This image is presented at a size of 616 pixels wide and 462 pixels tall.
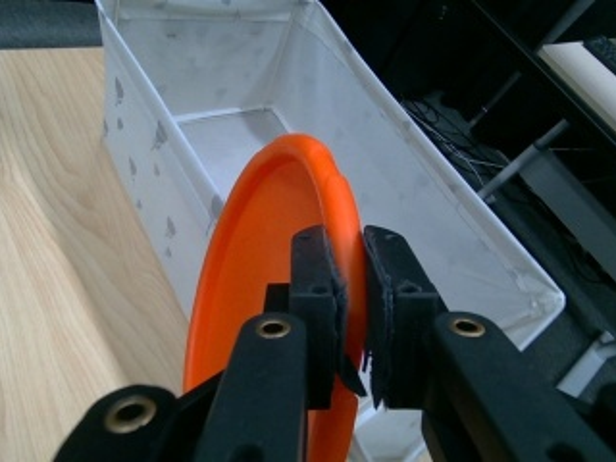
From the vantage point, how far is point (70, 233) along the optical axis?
0.453m

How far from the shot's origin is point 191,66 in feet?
1.737

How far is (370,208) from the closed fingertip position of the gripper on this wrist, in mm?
479

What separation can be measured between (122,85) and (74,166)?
0.160 meters

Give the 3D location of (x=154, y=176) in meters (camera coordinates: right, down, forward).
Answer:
(-0.143, -0.051, 0.391)

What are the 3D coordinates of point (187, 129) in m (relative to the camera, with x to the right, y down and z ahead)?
(-0.170, -0.143, 0.592)

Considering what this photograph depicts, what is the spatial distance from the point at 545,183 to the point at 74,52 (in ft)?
5.370

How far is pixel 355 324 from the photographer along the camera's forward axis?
0.301 ft

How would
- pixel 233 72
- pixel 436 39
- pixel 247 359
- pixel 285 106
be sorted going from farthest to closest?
pixel 436 39, pixel 285 106, pixel 233 72, pixel 247 359

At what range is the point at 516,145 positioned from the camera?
2022 mm

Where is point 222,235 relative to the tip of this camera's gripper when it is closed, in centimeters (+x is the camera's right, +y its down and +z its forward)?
(-5.6, -0.4, 11.7)

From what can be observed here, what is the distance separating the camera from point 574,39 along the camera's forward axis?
152.2 centimetres

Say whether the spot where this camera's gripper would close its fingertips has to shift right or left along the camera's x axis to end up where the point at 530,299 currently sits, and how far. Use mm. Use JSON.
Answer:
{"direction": "right", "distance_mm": 221}

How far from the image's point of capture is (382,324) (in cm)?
8.1

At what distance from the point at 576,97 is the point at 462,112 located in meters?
1.252

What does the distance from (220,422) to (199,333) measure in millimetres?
196

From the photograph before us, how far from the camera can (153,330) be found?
17.02 inches

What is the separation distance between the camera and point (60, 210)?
46.3cm

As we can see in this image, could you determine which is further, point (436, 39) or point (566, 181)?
point (436, 39)

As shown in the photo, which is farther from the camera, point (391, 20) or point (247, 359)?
point (391, 20)

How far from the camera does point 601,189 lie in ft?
5.087

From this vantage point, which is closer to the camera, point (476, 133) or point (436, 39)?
point (436, 39)

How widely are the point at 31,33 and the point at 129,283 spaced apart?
1.342 m

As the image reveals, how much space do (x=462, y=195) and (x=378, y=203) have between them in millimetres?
134

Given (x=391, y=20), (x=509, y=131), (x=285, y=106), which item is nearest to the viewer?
(x=285, y=106)

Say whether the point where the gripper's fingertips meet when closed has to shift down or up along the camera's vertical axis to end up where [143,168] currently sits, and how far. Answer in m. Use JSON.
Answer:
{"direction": "up", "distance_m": 0.068}

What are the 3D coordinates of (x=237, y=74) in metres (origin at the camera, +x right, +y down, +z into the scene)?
(-0.098, -0.218, 0.582)
